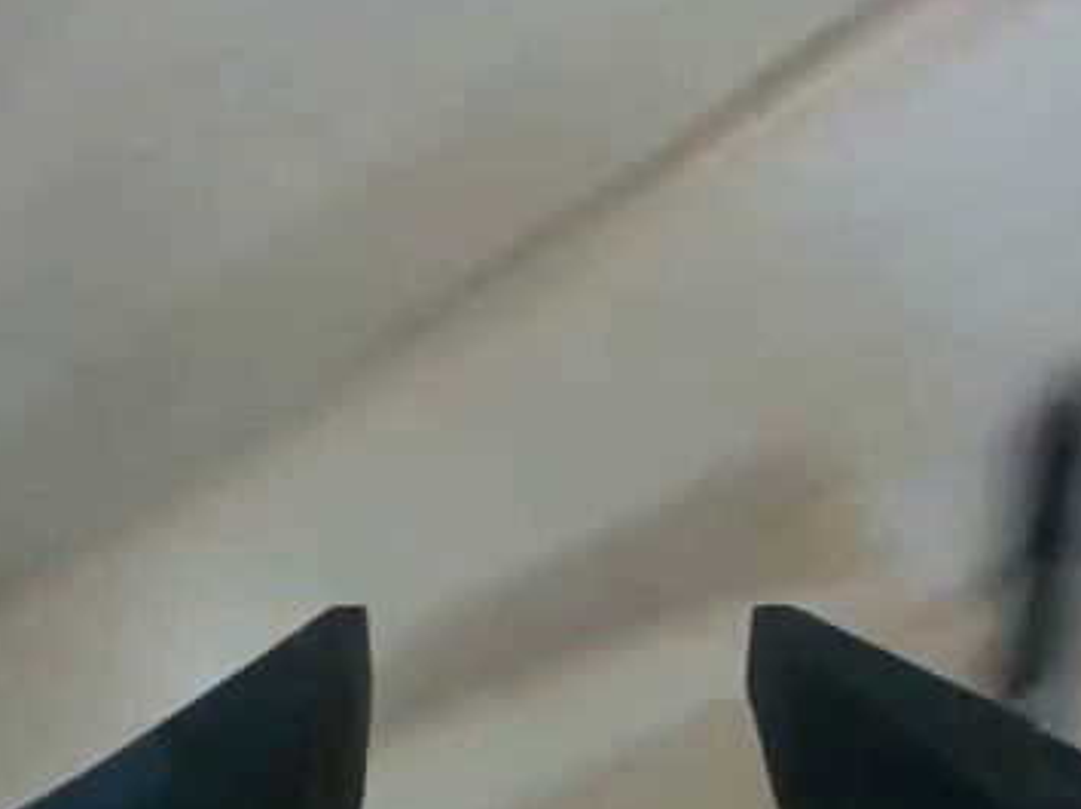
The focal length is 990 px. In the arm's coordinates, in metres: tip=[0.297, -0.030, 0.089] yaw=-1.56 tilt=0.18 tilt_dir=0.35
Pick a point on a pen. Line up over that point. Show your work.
Pen: pixel (1051, 529)
Spot straight below the gripper: (552, 487)
Offset right in the picture ≈ 0.096 m
Offset up in the picture ≈ -0.006 m
Picture right, in the arm's axes = (cos(yaw), sin(yaw)) = (cos(-1.56), sin(-1.56)) = (0.011, -1.000)
Picture up, in the arm's axes = (-sin(yaw), cos(yaw)) = (1.000, 0.011)
Move = offset right · picture right + offset up · picture up = 0.096 · (0.011, -1.000) + (-0.006) · (1.000, 0.011) = (-0.005, -0.096) m
New position = tip + move = (0.297, -0.030) + (-0.005, -0.096) = (0.292, -0.126) m
Distance to move = √((-0.005)² + (-0.096)²) = 0.096 m
Already lined up (within 0.02 m)? 0.096 ≥ 0.02, so no
